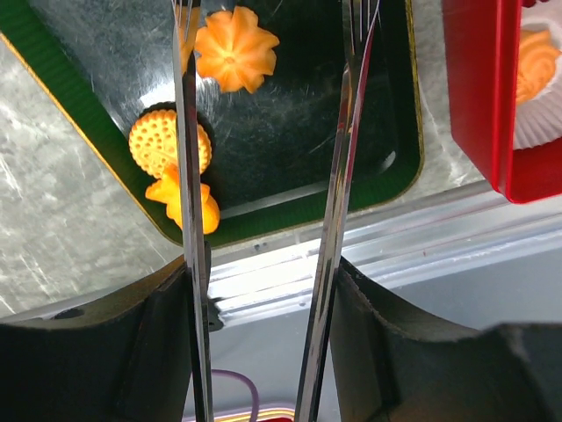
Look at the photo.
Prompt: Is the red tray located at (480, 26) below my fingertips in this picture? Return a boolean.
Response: False.

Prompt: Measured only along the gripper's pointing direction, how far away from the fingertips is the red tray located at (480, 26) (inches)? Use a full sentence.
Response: The gripper's remaining advance to be level with the red tray located at (480, 26) is 2.8 in.

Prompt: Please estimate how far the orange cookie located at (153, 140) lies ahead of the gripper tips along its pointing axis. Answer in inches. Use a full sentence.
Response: To be level with the orange cookie located at (153, 140), the gripper must still advance 3.2 in.

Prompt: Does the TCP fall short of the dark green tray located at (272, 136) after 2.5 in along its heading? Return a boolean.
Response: true

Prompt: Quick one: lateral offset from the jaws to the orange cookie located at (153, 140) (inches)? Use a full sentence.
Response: The arm's lateral step to align the jaws with the orange cookie located at (153, 140) is 2.8 in left.

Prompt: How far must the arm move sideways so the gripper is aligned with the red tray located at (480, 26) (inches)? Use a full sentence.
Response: Measured sideways from the fingers, the position of the red tray located at (480, 26) is 3.5 in right.

